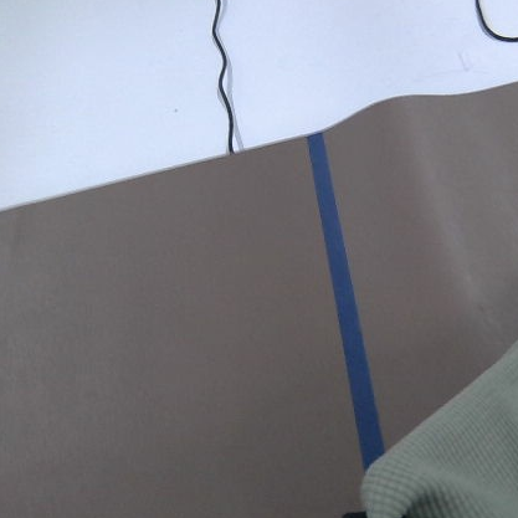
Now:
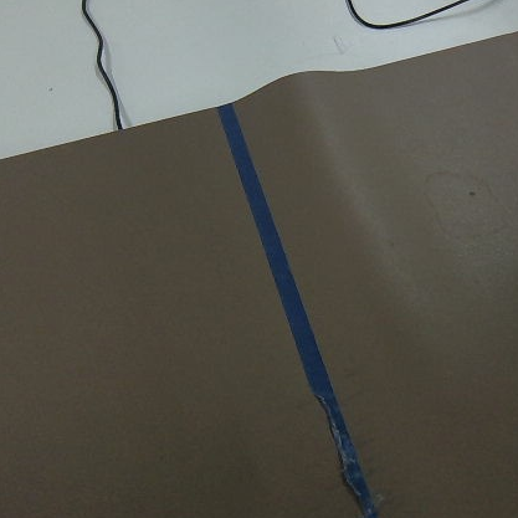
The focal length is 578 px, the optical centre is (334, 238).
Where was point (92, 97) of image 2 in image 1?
[210, 119]
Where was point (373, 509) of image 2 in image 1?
out of view
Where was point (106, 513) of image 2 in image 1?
out of view
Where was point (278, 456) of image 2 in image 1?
out of view
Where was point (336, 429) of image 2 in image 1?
out of view
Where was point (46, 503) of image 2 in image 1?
out of view
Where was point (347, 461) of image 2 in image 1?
out of view
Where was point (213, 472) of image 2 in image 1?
out of view
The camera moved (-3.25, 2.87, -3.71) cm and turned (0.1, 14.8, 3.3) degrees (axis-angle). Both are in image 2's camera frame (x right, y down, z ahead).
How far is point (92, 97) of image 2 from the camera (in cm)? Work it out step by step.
In image 1: (210, 119)
Lens distortion: small
Corrected for the turn = (210, 119) rotated by (-0.1, -14.8, -3.3) degrees = (33, 121)
Parallax in x = 33 − 92 = -59 px
Pixels from centre = 33 − 334 = -301 px
Depth = (focal length × move right − pixels from centre × move ahead) ÷ parallax = (578 × (-3.25) − (-301) × (-3.71)) ÷ (-59) = (-1878.5 − 1116.71) ÷ (-59) = -2995.21 ÷ (-59) = 50.8 cm
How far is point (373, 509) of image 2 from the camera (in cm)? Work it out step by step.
In image 1: out of view, so can't triangulate
Estimated depth ≈ 25.4 cm
